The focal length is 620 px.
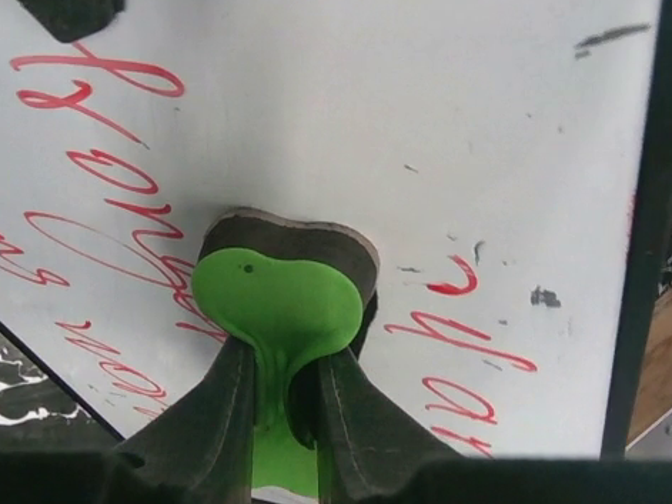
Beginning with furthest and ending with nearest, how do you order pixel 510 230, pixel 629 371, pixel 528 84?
pixel 629 371 → pixel 510 230 → pixel 528 84

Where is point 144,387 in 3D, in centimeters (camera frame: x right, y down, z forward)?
(-7.2, 5.1, 22.9)

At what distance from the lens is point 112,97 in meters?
0.116

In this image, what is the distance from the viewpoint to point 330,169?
11.6 centimetres

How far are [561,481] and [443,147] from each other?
0.254 ft

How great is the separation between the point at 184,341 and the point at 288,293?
0.269 feet

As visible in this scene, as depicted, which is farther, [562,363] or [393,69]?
[562,363]

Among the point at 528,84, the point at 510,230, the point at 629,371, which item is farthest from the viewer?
the point at 629,371

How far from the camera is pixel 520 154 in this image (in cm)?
10.3

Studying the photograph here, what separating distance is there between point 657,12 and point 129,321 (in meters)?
0.160

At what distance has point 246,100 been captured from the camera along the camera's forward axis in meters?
0.108

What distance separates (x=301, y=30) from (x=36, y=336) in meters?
0.172

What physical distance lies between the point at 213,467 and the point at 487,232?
0.234 ft

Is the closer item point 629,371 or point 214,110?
point 214,110

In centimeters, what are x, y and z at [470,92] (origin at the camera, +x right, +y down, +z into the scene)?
(2.0, -2.4, 9.6)

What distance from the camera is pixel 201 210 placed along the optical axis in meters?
0.136

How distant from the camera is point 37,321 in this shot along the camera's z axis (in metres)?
0.205

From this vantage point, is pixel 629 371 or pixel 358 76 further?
pixel 629 371

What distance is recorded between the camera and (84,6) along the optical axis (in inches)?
3.73

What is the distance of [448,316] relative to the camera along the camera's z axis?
0.142 meters

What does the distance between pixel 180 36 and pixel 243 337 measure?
0.197 feet

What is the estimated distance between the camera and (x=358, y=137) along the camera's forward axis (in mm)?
108

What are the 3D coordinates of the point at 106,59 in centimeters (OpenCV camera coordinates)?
(-4.1, -3.5, 10.9)
